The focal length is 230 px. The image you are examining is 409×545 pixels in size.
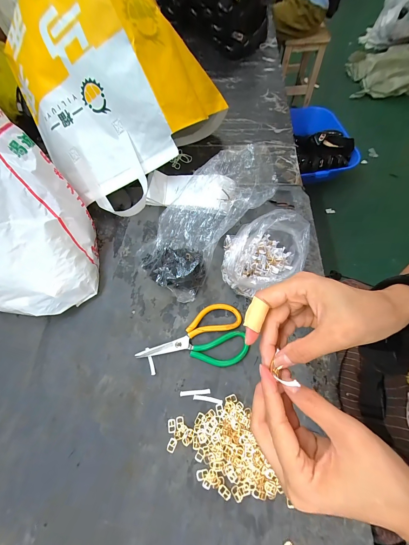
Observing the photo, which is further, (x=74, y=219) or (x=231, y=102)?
(x=231, y=102)

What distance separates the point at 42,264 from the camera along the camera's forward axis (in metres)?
0.403

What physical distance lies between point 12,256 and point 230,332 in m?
0.396

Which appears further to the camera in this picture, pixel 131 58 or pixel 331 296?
pixel 131 58

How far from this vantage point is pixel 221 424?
0.362 metres

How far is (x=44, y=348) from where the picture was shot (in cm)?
43.0

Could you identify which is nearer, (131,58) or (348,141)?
(131,58)

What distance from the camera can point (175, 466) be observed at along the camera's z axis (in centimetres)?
34.7

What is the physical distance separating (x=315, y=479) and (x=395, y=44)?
2943 millimetres

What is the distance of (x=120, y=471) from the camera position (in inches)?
13.79

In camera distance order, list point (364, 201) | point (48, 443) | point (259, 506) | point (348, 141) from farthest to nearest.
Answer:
point (364, 201) > point (348, 141) > point (48, 443) > point (259, 506)

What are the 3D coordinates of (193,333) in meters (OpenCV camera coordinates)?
(-0.019, 0.111, 0.416)

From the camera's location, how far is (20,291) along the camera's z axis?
0.405 meters

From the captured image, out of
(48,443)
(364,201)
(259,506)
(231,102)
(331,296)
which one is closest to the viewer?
(331,296)

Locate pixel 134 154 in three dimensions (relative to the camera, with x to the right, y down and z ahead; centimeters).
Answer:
(-14.3, -24.1, 47.0)

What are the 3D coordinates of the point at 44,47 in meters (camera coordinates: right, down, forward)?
(-0.285, -0.400, 0.410)

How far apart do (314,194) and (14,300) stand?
5.155ft

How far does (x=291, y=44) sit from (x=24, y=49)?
4.774ft

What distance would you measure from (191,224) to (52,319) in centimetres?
32.7

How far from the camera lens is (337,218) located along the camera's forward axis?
1.419 m

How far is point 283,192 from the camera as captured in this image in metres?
0.527

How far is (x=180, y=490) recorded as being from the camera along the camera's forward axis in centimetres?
33.4

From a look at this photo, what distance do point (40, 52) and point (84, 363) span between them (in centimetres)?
56.9
